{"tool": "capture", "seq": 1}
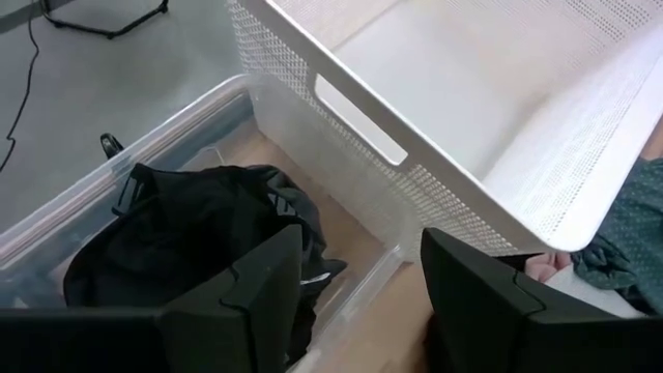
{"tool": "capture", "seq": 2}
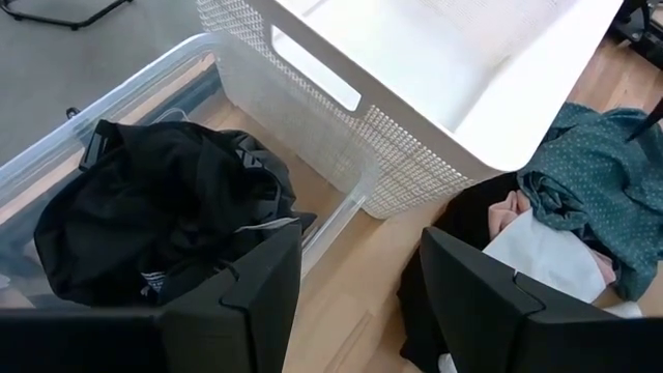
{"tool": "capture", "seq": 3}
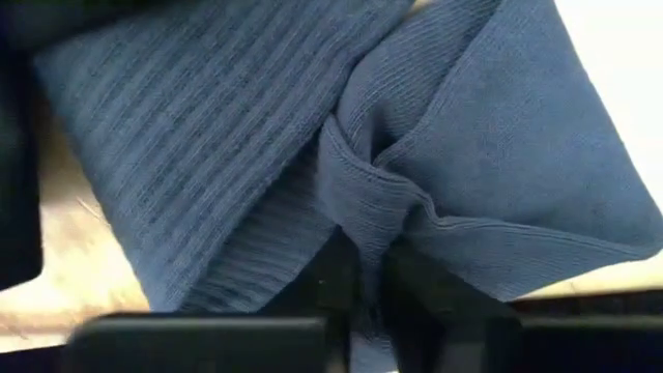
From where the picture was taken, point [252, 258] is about 101mm away.
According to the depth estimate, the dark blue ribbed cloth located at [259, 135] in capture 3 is 87mm from the camera.
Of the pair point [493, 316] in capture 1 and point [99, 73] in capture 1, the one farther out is point [99, 73] in capture 1.
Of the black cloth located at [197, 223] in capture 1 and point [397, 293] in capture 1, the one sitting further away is point [397, 293] in capture 1.
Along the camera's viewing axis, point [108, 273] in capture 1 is 200mm out.
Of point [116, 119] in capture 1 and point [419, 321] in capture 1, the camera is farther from point [116, 119] in capture 1.
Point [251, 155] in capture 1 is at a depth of 396mm.
